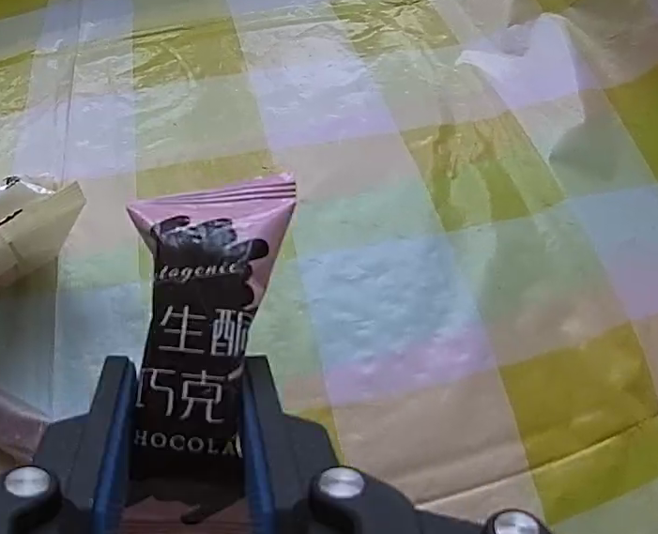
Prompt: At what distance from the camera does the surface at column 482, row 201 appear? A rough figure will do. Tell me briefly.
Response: Maybe 223 mm.

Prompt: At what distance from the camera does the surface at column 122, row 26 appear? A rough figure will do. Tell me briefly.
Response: 289 mm from the camera.

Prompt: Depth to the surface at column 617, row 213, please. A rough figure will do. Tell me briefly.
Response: 220 mm, roughly.

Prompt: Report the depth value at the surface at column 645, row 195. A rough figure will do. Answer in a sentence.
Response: It's roughly 225 mm from the lens.

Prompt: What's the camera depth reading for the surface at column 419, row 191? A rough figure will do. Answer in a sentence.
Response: I'd say 225 mm.

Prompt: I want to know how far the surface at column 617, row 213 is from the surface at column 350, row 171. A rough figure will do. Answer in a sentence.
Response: They're about 115 mm apart.

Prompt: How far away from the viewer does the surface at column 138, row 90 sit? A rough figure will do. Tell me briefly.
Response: Maybe 255 mm.

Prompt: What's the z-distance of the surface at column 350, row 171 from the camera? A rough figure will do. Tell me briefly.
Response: Depth: 230 mm.

